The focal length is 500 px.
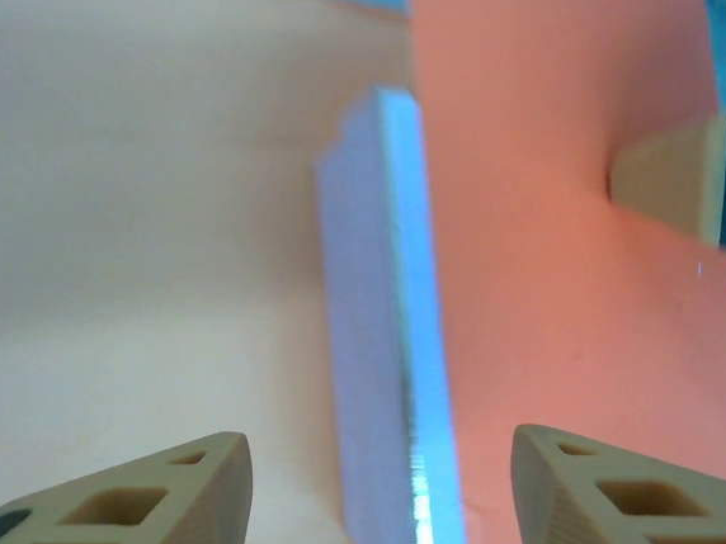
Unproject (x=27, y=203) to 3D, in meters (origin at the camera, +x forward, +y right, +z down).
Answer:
(0.162, -0.109, -0.022)

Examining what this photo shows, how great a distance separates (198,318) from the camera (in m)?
0.18

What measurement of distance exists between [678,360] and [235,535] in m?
0.15

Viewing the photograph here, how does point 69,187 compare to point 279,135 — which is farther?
point 279,135

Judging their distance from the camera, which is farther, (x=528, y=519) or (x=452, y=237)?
(x=452, y=237)

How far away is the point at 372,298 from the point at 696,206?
3.69 inches

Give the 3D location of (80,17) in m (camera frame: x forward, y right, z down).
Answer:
(0.171, -0.098, -0.088)

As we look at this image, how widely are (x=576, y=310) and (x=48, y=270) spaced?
0.17 metres

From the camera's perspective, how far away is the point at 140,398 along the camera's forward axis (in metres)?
0.17

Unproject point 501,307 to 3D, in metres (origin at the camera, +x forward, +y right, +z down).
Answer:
(0.147, 0.042, 0.011)

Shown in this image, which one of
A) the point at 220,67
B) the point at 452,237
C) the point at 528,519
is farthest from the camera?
the point at 220,67

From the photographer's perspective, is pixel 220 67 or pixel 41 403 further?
pixel 220 67

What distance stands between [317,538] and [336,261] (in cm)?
10.7

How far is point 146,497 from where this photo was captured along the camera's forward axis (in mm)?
72

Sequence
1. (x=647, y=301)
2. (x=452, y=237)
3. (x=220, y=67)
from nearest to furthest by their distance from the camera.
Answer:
(x=452, y=237) < (x=647, y=301) < (x=220, y=67)

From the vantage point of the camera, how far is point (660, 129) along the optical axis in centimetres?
17.0

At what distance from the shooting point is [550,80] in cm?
15.7

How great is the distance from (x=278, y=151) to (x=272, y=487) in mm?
128

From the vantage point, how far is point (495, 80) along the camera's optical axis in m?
0.15

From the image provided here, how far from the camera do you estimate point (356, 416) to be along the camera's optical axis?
17.2cm

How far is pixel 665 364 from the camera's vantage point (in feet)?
0.54

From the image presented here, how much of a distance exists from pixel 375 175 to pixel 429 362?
0.05 metres

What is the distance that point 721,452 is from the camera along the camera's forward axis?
0.563ft
